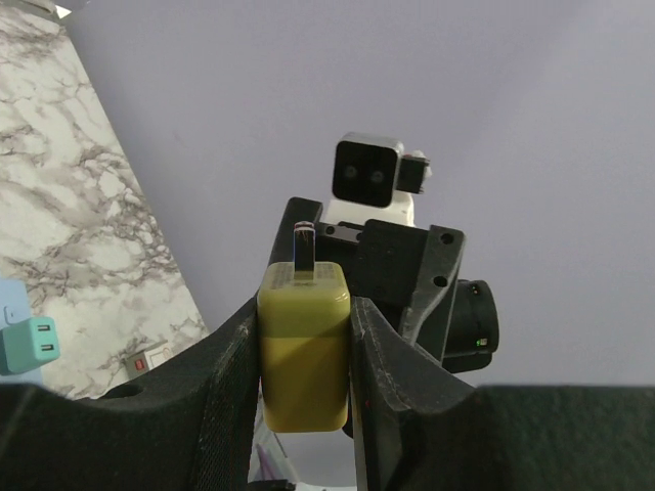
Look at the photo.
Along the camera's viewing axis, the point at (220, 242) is 78.9 cm out.
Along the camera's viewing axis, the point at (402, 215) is 29.4 cm out.
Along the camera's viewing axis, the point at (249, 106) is 73.3 cm out.
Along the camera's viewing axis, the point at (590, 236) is 67.2 cm out.
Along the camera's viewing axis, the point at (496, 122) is 66.5 cm out.
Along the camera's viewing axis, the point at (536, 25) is 62.9 cm out.
